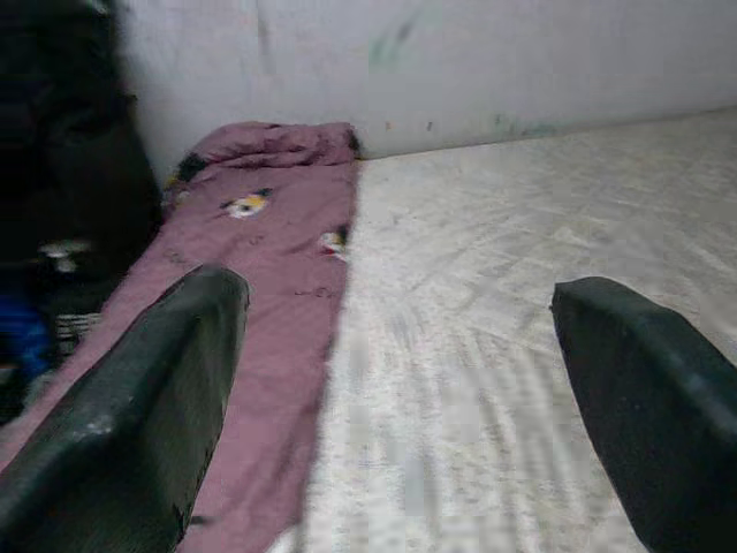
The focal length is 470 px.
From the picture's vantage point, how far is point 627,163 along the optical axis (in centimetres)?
105.3

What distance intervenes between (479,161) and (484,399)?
76.2 centimetres

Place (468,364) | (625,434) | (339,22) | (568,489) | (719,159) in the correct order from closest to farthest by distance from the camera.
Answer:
(625,434), (568,489), (468,364), (719,159), (339,22)

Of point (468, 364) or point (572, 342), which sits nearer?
point (572, 342)

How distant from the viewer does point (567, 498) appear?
1.464ft

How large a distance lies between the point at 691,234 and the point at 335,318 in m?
0.611

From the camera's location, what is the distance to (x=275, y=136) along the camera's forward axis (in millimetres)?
1210

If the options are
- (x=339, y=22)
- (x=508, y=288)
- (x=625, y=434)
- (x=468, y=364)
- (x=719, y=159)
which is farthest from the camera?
(x=339, y=22)

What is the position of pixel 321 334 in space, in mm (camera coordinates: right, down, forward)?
(-68, 91, 678)

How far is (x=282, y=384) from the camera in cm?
59.7

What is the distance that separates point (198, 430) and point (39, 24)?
1.054m

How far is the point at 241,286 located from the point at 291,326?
0.613 meters

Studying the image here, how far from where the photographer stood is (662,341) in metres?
0.070

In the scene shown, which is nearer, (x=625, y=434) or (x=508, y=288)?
(x=625, y=434)

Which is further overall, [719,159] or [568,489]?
[719,159]

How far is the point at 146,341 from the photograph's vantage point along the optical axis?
67 mm

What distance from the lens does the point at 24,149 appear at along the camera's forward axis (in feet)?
2.972

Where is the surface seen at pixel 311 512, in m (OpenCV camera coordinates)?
(-0.058, 0.243, 0.471)

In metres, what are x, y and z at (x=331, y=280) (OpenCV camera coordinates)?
(-0.064, 0.015, 0.790)

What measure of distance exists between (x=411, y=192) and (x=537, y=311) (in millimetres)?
490

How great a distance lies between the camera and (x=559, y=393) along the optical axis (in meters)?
0.550

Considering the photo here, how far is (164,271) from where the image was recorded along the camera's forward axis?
887mm

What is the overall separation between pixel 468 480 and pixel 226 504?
0.798 ft
